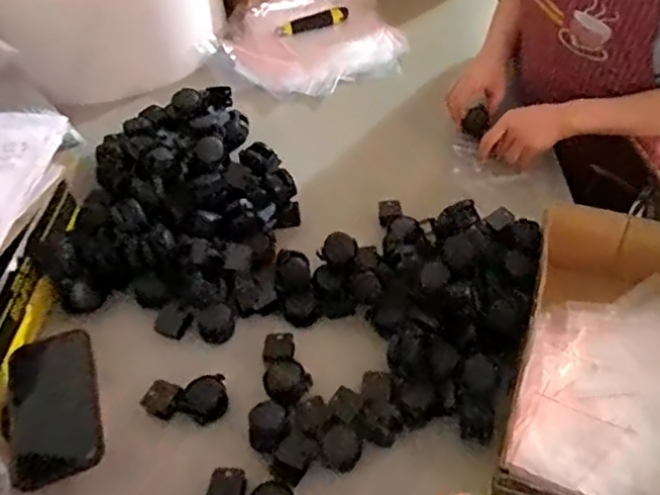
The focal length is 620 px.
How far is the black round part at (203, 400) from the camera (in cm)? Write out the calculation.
Opposite edges: (203, 375), (203, 426)
True size across the line of sight ~ 5.7 cm
Apparent size = 426 - 375 = 51 px
Depth = focal length * true size / apparent size = 620 * 5.7 / 51 = 69.3 cm
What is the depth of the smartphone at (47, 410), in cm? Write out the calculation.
Opposite edges: (41, 339), (59, 481)
True size across the line of sight ~ 15.2 cm
Apparent size = sqrt((59 - 41)**2 + (481 - 339)**2) = 143 px
Depth = focal length * true size / apparent size = 620 * 15.2 / 143 = 65.9 cm
